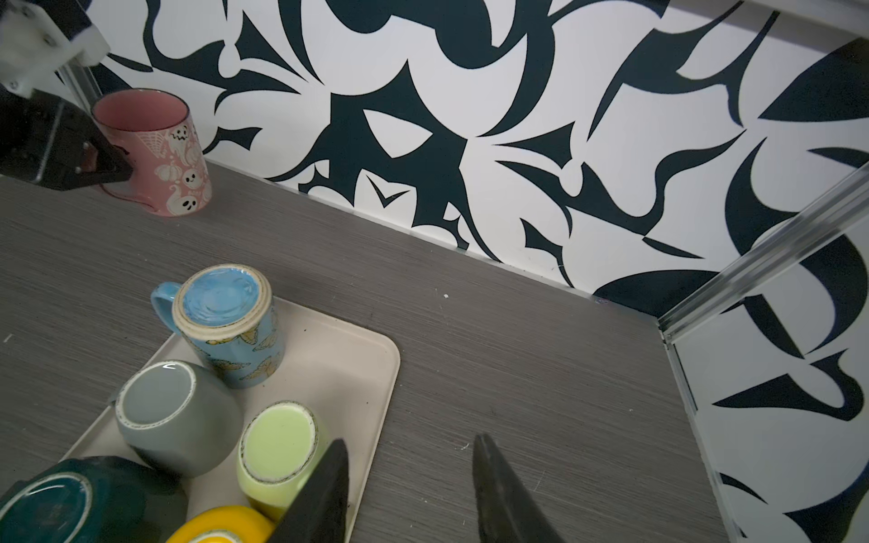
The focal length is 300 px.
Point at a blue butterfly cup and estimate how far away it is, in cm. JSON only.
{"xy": [230, 329], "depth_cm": 27.6}
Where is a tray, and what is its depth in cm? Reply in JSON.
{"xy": [367, 358], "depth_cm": 40.4}
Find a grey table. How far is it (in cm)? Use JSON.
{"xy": [470, 329], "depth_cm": 46.7}
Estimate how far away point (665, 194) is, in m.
0.456
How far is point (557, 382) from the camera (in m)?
0.439
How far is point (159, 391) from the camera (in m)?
0.248
